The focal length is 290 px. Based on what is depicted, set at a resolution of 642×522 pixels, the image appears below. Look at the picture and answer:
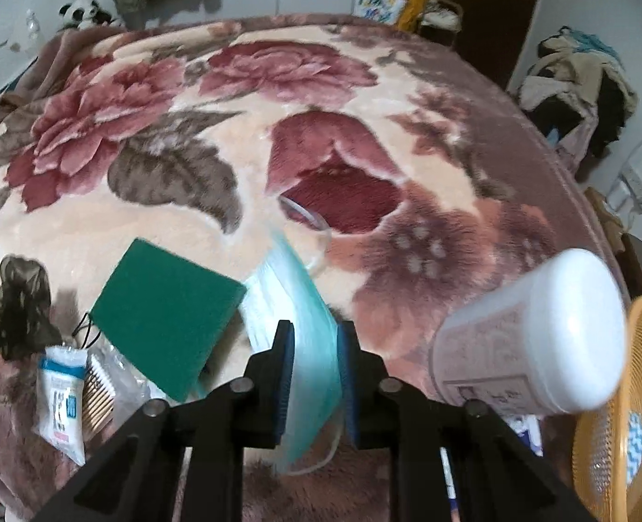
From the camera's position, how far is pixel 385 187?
0.32 m

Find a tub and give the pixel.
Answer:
(535, 334)

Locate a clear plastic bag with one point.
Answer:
(117,381)

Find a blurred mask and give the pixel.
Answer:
(303, 320)

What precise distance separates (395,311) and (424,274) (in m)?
0.05

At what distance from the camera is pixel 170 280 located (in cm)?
21.3

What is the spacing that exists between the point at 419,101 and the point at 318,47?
362 millimetres

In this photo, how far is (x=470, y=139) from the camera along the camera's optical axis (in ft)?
1.33

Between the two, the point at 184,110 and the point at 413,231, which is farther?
the point at 184,110

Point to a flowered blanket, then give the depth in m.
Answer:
[363, 162], 0.349 m

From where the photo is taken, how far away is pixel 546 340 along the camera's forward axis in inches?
4.22

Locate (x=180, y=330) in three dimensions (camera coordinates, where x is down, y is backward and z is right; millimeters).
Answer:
(52, -192, -105)

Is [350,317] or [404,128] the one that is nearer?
[350,317]

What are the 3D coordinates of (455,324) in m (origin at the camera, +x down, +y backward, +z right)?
(0.050, -0.206, 0.107)

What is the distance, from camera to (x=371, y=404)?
74mm

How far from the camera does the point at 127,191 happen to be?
1.081ft

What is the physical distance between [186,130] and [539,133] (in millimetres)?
759

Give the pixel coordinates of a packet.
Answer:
(59,399)

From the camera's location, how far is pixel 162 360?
182 mm

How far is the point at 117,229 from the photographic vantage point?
261 mm

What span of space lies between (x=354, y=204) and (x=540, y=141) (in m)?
0.52

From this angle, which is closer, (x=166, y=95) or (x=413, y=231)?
(x=413, y=231)
